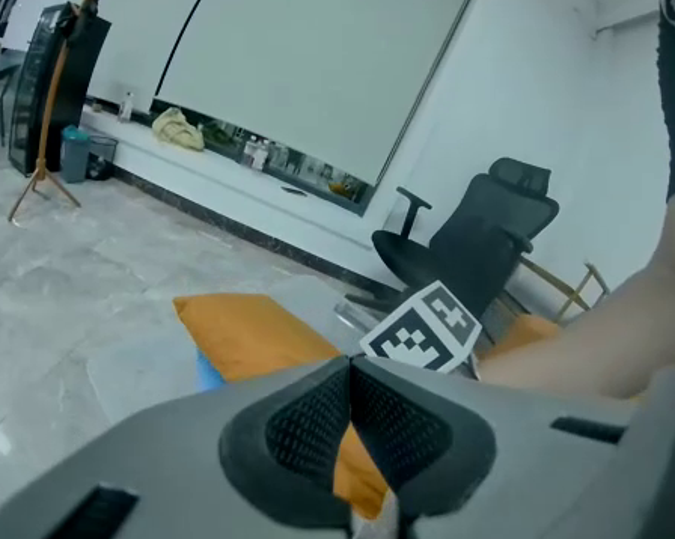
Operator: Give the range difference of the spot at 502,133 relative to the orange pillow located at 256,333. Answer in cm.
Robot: 72.7 centimeters
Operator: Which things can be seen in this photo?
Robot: There is a black office chair, an orange cushion, a cube with black-and-white markers, bins, a wooden stand, bottles on a ledge and part of a person's arm.
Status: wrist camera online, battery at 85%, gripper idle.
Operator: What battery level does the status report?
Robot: 85%
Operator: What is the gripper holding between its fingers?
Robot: It isn't holding anything; its finger tips are closed together with nothing visible between them.
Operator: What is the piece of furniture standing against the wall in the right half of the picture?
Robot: It is a black office chair with a headrest and armrests.
